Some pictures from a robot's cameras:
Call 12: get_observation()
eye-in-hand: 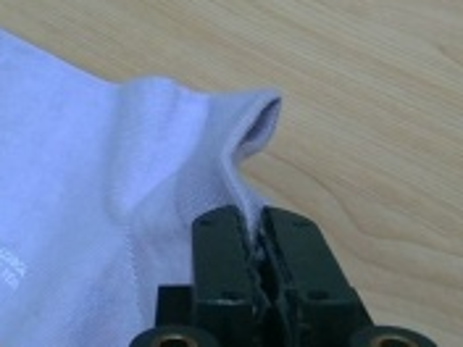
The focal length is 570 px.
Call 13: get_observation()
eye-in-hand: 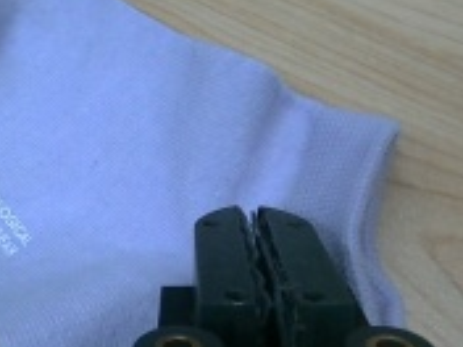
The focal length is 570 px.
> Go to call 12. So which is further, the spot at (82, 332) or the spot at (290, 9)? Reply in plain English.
Comparing how far the spot at (82, 332) and the spot at (290, 9) are from the camera, the farther is the spot at (290, 9).
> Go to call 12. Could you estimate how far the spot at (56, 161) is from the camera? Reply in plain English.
The distance from the camera to the spot at (56, 161) is 6.0 inches.
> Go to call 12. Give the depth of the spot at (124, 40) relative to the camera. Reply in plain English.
The distance between the lens and the spot at (124, 40) is 11.4 inches.
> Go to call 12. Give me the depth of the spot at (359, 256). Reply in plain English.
From the lens, the spot at (359, 256) is about 8.1 inches away.
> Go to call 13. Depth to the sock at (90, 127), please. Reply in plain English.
In camera coordinates, the sock at (90, 127) has a depth of 5.0 inches.
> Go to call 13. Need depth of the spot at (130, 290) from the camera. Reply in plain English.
The depth at the spot at (130, 290) is 3.8 inches.
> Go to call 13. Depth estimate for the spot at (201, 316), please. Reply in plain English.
Measured from the camera, the spot at (201, 316) is 3.0 inches away.
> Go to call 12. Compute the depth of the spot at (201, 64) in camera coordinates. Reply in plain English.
As far as I can tell, the spot at (201, 64) is 10.8 inches from the camera.
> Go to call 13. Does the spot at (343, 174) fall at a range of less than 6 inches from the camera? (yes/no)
Yes.
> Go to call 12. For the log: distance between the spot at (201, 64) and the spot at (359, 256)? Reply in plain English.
From the spot at (201, 64) to the spot at (359, 256) it is 4.8 inches.
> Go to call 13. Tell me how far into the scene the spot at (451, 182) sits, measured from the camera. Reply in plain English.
The camera sees the spot at (451, 182) at a depth of 5.0 inches.
